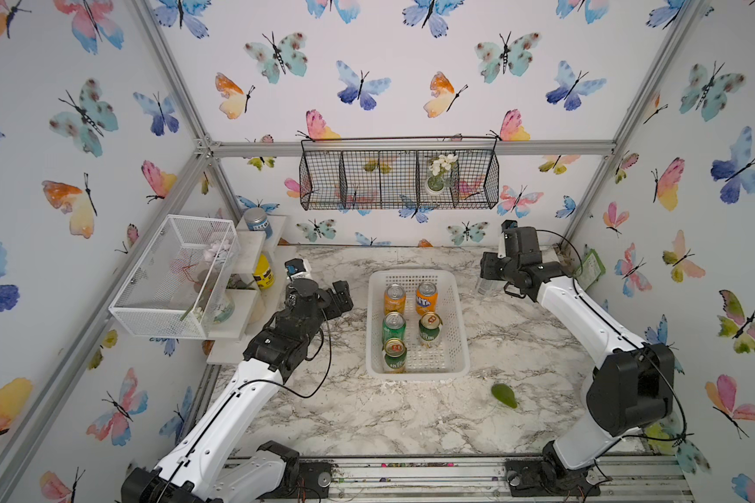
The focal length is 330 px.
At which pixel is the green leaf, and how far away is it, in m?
(502, 390), 0.878 m
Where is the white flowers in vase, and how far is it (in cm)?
(434, 184), 97.4 cm
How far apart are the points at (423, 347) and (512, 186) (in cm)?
59.9
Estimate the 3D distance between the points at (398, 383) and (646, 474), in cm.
61.9
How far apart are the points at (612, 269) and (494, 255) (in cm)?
47.4
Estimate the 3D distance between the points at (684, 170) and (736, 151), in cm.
11.8
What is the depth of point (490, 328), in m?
1.012
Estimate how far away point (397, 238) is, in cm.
122.7
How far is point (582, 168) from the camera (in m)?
1.021
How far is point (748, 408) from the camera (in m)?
0.610
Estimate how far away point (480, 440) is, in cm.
81.2
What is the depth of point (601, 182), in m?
1.027
